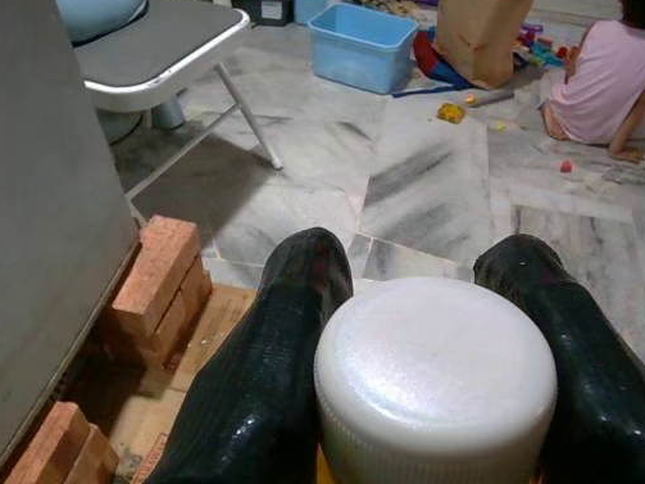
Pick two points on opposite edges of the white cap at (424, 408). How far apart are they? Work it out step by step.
Physical size ~ 2.7 cm
Edges: (318, 408), (554, 408)
Apparent size = 554 - 318 = 236 px
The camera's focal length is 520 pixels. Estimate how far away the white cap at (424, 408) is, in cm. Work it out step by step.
Distance from the camera = focal length * physical size / apparent size = 520 * 2.7 / 236 = 5.9 cm
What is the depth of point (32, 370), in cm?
63.8
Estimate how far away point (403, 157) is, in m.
1.42
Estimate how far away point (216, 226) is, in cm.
118.1
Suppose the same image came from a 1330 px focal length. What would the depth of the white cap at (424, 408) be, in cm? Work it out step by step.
Distance from the camera = focal length * physical size / apparent size = 1330 * 2.7 / 236 = 15.2 cm
